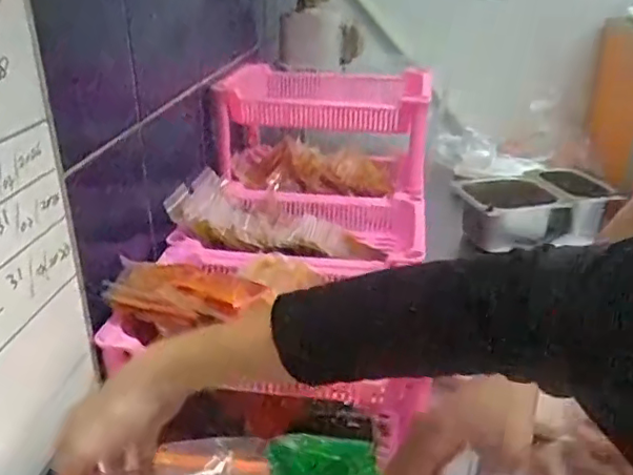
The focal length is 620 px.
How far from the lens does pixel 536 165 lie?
1.350 meters

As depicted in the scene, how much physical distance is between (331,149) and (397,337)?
72.9cm

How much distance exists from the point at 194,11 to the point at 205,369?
1006 millimetres

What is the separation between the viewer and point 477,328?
1.125ft

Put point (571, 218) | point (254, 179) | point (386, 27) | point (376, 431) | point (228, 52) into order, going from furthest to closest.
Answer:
point (386, 27), point (228, 52), point (571, 218), point (254, 179), point (376, 431)

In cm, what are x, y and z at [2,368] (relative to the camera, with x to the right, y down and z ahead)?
(-33.9, 14.2, 67.0)

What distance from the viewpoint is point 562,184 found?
1.183 metres

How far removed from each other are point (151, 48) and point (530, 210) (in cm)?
87.7

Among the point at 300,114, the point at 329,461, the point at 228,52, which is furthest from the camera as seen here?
the point at 228,52

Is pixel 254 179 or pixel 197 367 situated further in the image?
pixel 254 179

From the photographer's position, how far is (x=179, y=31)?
51.06 inches

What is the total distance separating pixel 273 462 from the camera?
46.2 cm

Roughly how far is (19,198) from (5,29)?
110 millimetres

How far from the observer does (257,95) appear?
1.052 meters

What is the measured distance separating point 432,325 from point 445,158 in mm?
1115

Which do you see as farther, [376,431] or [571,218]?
[571,218]

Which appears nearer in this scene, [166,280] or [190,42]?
[166,280]

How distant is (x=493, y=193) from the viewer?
3.799 ft

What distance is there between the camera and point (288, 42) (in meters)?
1.176

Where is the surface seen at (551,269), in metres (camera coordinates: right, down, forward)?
(0.121, 0.016, 0.318)

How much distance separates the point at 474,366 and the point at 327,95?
0.725 meters

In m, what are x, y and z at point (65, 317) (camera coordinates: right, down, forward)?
(-0.278, 0.089, 0.688)

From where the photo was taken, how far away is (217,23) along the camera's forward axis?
123.5 cm
